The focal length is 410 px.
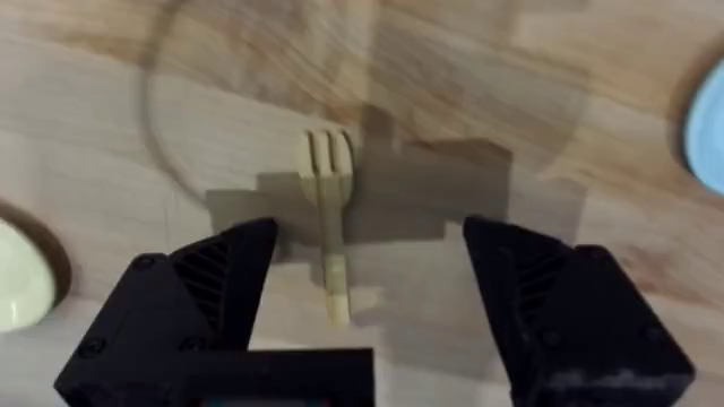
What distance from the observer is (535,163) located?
200mm

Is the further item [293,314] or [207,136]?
[293,314]

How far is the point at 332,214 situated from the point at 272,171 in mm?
35

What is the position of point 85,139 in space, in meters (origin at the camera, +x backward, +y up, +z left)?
(-0.188, 0.026, 0.128)

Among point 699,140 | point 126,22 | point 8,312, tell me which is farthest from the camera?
point 8,312

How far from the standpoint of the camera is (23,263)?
0.207 m

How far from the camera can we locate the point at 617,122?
192 millimetres

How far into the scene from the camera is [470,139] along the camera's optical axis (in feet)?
0.634

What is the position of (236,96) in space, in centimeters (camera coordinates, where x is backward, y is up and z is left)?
(-18.1, 4.4, 5.7)

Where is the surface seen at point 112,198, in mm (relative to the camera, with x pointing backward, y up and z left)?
(-201, 0, 124)

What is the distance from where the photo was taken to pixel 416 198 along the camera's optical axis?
20.6 centimetres

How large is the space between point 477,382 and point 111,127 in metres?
0.254

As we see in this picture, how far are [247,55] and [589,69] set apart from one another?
14.8cm

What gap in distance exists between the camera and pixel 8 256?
20.7 cm

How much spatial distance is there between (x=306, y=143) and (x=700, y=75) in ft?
0.587

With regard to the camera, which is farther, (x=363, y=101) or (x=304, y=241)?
(x=304, y=241)

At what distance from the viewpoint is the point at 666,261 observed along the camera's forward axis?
0.229 m

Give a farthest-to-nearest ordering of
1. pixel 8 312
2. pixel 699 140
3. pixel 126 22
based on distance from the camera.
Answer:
pixel 8 312
pixel 699 140
pixel 126 22

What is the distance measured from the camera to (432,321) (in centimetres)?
24.3

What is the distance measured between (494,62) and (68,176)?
20.3 centimetres

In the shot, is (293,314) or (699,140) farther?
(293,314)

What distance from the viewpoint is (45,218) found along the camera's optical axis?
0.205 m

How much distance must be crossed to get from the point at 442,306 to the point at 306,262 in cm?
8.3
